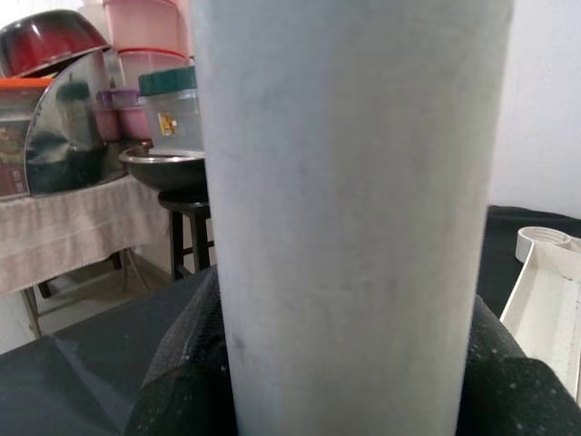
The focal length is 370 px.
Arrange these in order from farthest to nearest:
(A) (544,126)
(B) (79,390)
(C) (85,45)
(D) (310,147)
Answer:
(C) (85,45) > (A) (544,126) > (B) (79,390) > (D) (310,147)

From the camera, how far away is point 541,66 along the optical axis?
0.565m

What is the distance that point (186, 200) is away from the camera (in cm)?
83.3

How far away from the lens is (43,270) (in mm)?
889

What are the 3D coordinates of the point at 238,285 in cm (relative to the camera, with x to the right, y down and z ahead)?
(-0.8, 1.1, 5.7)

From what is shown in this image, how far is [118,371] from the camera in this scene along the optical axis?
13.71 inches

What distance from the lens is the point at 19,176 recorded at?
2.794 feet

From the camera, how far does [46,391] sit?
0.334 meters

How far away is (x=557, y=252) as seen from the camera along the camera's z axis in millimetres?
409

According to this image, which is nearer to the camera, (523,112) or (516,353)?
(516,353)

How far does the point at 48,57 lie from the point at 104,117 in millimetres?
193

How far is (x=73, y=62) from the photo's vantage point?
0.882 m

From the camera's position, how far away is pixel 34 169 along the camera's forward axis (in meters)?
0.849

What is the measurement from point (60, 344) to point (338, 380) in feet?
1.464

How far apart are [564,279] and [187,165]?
66.4cm

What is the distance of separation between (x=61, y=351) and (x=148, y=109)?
605mm

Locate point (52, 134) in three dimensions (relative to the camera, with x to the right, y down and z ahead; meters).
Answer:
(-0.572, -0.192, 0.872)

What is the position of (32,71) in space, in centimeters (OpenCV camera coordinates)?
(-56.9, -31.5, 80.1)

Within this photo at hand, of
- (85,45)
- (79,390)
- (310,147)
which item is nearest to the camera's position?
(310,147)

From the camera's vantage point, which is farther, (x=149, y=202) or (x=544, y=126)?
(x=149, y=202)

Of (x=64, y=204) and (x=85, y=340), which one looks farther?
(x=64, y=204)

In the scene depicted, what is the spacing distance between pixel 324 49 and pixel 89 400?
1.227ft
